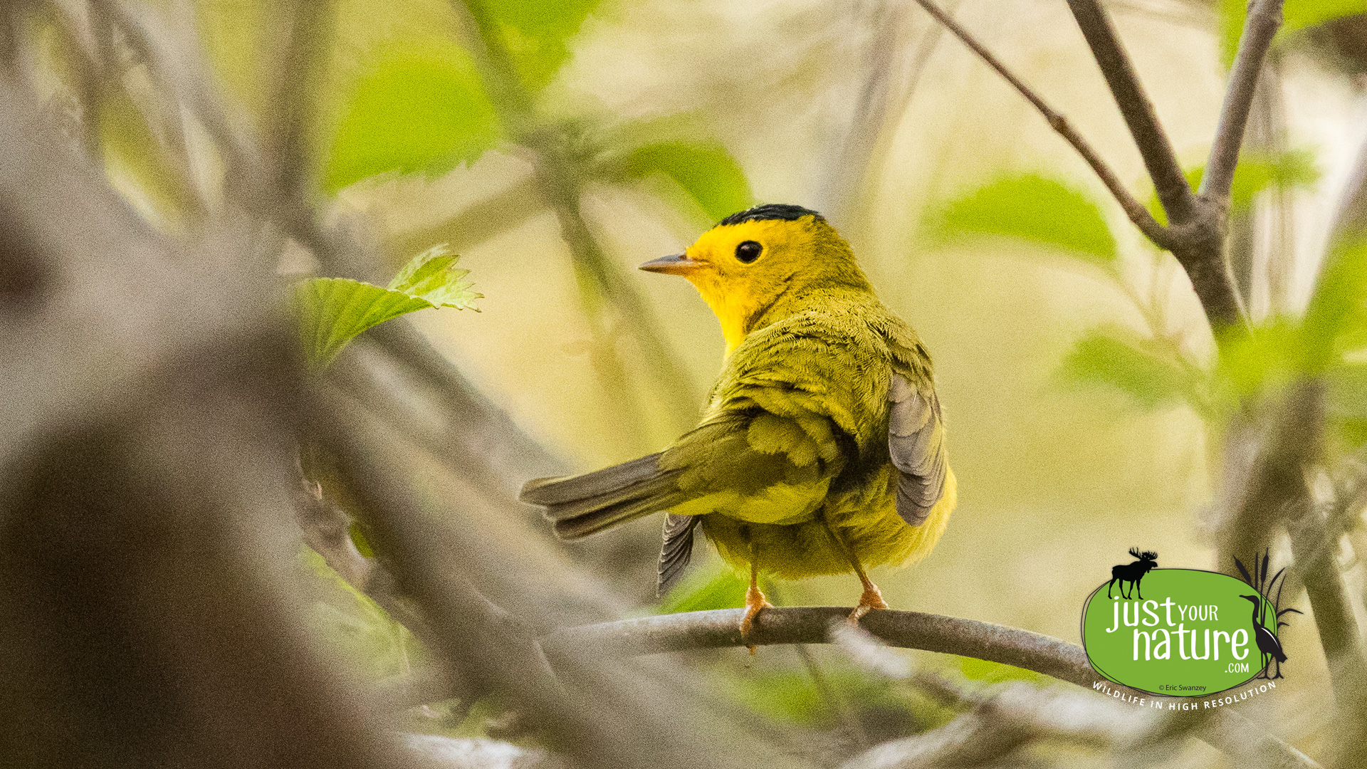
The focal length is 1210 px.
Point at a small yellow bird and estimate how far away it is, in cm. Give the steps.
Position in the image: (787, 421)
Edge pixels: (742, 635), (837, 233)
Size in pixels = √((837 − 742)² + (635 − 233)²) = 413 px
Physical size ≈ 6.0 cm
Depth = focal length × physical size / size in pixels = 1210 × 6.0 / 413 = 17.6 cm
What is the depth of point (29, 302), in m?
0.070
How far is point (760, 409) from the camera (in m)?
0.170
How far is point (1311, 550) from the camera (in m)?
0.132
